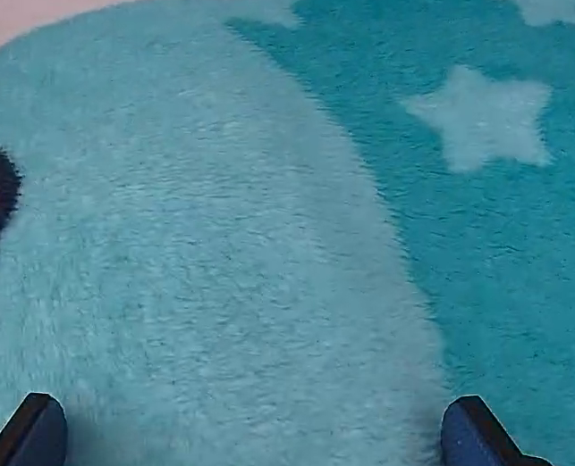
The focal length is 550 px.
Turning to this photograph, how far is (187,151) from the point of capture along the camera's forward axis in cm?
15.9

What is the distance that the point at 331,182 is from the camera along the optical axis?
15.7cm

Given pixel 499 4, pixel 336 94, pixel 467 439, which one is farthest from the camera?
pixel 499 4

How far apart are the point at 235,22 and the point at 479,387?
6.16 inches

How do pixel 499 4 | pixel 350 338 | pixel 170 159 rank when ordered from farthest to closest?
pixel 499 4
pixel 170 159
pixel 350 338

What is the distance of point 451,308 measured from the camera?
0.137 m

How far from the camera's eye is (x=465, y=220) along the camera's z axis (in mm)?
156

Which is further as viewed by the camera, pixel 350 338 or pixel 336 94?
pixel 336 94

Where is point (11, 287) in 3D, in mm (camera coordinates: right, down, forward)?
(-72, 14, 130)

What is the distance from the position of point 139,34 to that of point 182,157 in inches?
2.69

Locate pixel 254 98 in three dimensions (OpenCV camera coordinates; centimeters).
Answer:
(-1.0, -4.4, 17.4)

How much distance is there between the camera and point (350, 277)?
139 millimetres

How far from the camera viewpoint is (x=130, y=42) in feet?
0.620

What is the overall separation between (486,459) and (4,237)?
131 millimetres

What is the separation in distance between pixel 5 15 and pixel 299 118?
0.468 ft

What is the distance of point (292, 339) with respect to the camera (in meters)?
0.128

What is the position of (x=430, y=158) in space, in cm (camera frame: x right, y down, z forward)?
(4.6, -2.4, 17.0)

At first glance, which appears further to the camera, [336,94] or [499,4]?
[499,4]

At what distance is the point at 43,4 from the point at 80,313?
0.503 ft

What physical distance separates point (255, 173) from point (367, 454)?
0.083 m

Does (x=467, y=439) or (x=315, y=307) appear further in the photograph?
(x=315, y=307)

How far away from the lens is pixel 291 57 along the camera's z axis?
0.192 metres

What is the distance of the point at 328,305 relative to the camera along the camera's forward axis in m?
0.134
